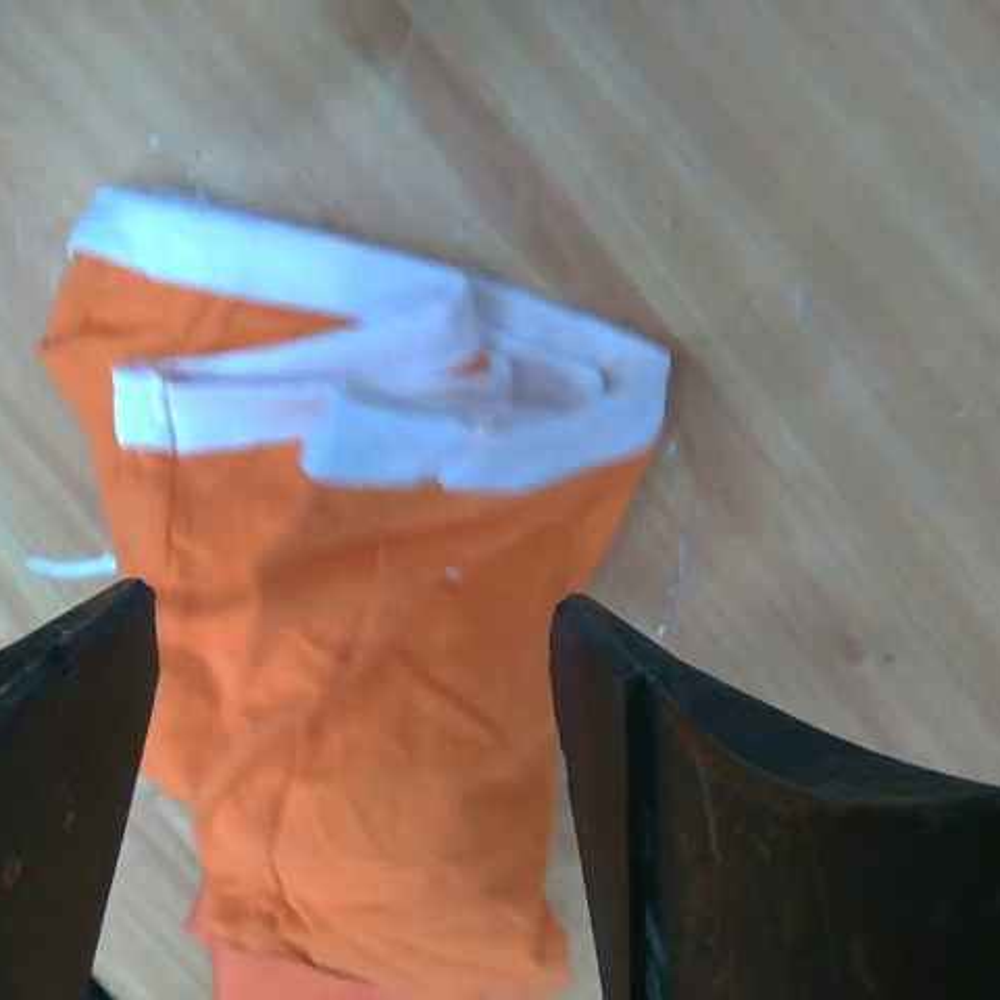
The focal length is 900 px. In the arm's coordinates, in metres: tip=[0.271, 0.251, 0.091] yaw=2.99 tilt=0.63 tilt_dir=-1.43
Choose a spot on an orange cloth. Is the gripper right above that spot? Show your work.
Orange cloth: pixel (367, 467)
Spot straight below the gripper: (406, 519)
Error right in the picture: about -0.008 m
Error up in the picture: about 0.012 m
Picture right, in the arm's axes = (cos(yaw), sin(yaw)) = (cos(2.99), sin(2.99)) = (-0.989, 0.151)
Picture up, in the arm's axes = (-sin(yaw), cos(yaw)) = (-0.151, -0.989)
Move = error right * picture right + error up * picture up = -0.008 * (-0.989, 0.151) + 0.012 * (-0.151, -0.989) = (0.006, -0.013) m
New position = tip + move = (0.271, 0.251) + (0.006, -0.013) = (0.277, 0.238) m
Length of the move = sqrt(0.006^2 + (-0.013)^2) = 0.014 m
Lined up (within 0.02 m)? 0.014 < 0.02, so yes
